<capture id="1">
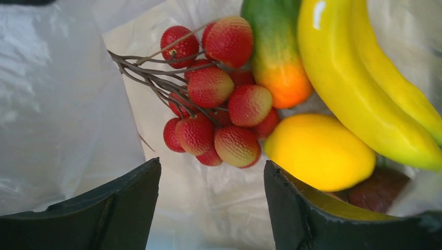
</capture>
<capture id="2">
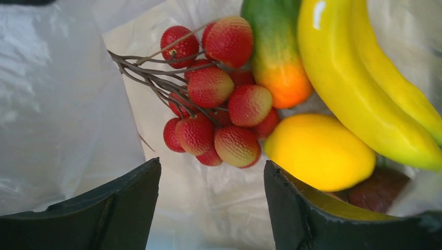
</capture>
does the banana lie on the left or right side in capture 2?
right
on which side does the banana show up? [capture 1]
right
